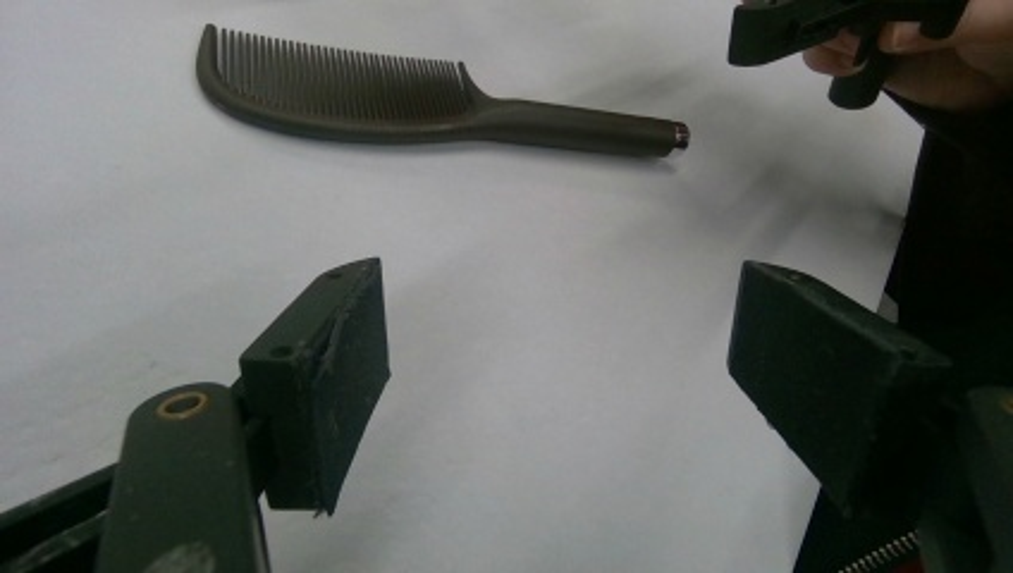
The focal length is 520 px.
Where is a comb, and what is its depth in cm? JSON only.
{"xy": [307, 89], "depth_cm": 20.1}
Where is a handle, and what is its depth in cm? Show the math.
Pixel: (522, 122)
Endpoints: (577, 148), (582, 110)
Apparent span = √((582 − 577)² + (148 − 110)²) = 38 px
Real span ≈ 1.7 cm
Distance from the camera = focal length × real span / apparent span = 520 × 1.7 / 38 = 23.3 cm
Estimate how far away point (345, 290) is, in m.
0.09
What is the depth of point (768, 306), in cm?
9.1
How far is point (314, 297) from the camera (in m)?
0.08
